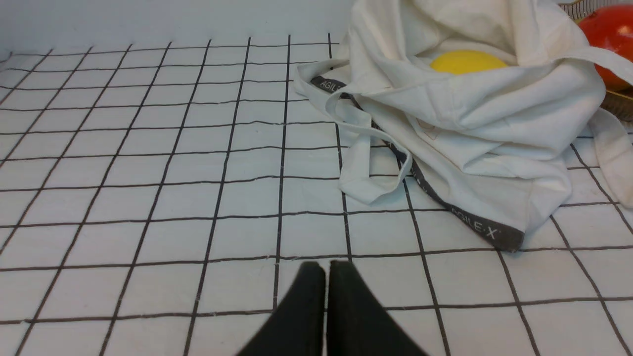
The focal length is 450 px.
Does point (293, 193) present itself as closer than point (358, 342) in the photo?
No

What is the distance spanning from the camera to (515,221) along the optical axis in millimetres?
305

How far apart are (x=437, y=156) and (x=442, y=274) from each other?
9.6 centimetres

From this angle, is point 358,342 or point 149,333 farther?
point 149,333

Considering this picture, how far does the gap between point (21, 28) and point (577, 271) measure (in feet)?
1.96

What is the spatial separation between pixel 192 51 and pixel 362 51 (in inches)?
8.99

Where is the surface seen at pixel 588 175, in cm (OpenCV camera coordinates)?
(20.2, -0.6, 33.6)

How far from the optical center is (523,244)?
29.0 cm

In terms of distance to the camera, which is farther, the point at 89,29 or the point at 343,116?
the point at 89,29

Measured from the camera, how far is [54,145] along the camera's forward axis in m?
0.39

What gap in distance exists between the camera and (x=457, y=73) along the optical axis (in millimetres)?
358

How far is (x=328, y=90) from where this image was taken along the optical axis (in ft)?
1.40

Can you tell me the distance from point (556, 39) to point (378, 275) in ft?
0.75

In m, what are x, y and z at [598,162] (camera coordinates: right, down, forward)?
(0.214, -0.016, 0.344)

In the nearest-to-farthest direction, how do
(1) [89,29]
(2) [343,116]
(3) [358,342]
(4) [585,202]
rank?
(3) [358,342]
(4) [585,202]
(2) [343,116]
(1) [89,29]

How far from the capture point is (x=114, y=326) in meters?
0.26

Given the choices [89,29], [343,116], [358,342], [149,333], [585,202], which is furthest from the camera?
[89,29]

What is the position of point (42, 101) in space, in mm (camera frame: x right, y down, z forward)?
(-272, -81, 442)

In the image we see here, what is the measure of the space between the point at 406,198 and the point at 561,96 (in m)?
0.13

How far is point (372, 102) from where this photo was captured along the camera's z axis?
382mm

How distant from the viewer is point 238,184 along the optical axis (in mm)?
343

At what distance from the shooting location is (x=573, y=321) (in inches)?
9.81

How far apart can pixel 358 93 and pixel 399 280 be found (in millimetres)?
166
